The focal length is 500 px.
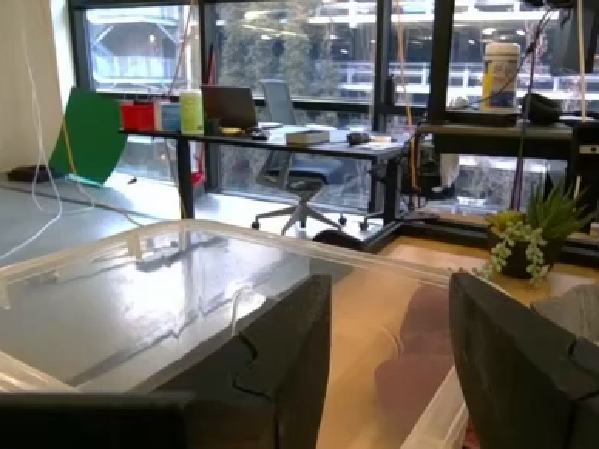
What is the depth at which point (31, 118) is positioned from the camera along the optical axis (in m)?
4.768

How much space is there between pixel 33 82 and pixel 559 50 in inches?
187.71

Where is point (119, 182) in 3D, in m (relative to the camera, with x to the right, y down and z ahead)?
(-1.657, -0.392, 4.825)

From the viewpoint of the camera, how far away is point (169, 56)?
175.66 inches

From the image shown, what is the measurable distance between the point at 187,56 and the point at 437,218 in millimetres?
3958

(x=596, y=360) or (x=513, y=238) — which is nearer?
(x=596, y=360)

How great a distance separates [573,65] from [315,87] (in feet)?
9.558

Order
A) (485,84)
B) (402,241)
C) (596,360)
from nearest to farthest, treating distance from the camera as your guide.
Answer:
(596,360)
(402,241)
(485,84)

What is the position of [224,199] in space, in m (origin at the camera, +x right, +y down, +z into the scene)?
(-0.611, -0.209, 4.263)

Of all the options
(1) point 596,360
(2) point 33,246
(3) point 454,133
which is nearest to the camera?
(1) point 596,360

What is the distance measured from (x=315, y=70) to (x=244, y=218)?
1.243 metres

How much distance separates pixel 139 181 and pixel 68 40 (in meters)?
1.483

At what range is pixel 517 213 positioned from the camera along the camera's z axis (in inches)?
25.61

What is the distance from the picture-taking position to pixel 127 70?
186.52 inches

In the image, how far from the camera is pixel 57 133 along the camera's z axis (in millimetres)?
4983

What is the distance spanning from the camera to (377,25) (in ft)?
11.274

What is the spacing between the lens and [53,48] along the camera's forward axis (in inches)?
187.12

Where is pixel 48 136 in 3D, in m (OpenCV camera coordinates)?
(-2.351, -0.836, 4.931)

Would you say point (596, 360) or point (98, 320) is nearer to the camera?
point (596, 360)

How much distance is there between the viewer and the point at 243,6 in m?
3.959

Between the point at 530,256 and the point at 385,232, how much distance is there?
0.247 meters

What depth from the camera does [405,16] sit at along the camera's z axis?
3.354 metres

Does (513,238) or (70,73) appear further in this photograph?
(70,73)
